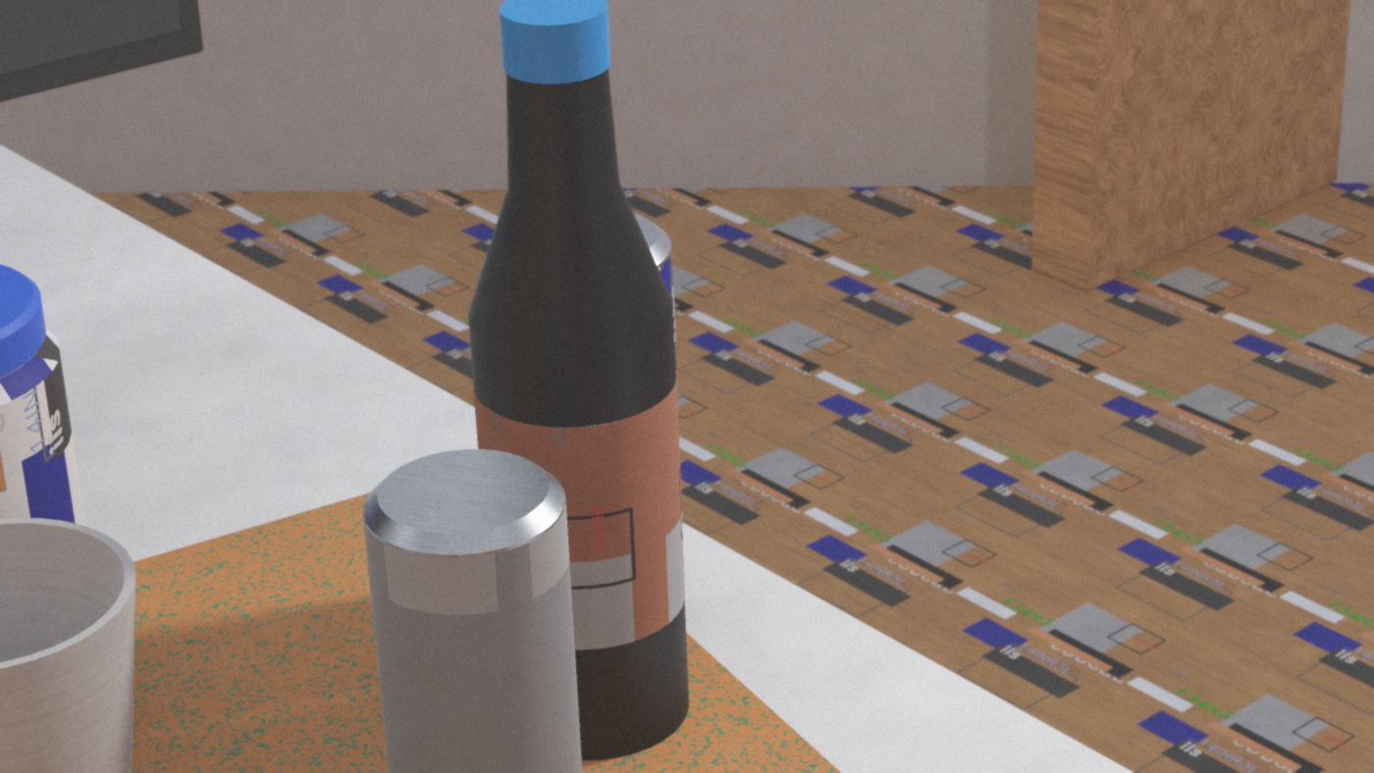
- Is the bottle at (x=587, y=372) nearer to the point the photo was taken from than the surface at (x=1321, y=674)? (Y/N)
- Y
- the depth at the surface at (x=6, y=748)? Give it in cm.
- approx. 76.6 centimetres
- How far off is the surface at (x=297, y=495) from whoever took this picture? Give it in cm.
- approx. 101.9 centimetres
